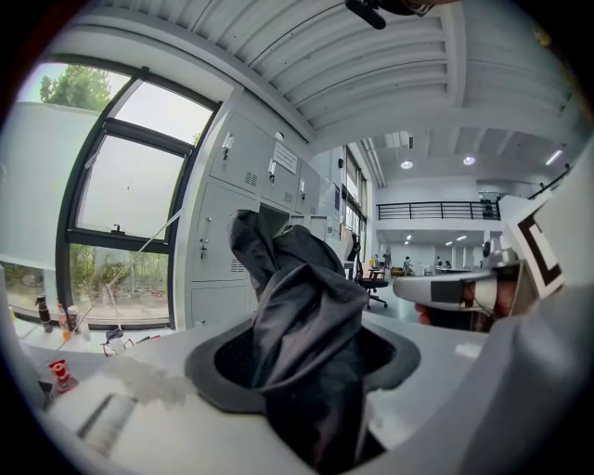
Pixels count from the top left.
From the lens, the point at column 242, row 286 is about 640 mm away.
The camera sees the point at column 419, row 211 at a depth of 4090 mm.
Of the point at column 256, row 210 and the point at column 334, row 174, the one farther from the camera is the point at column 334, row 174.
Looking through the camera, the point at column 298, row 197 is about 963 mm away.
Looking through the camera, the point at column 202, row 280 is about 495 mm away.
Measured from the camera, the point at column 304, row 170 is 1020 mm away.
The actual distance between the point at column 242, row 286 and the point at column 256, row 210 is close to 392 mm.
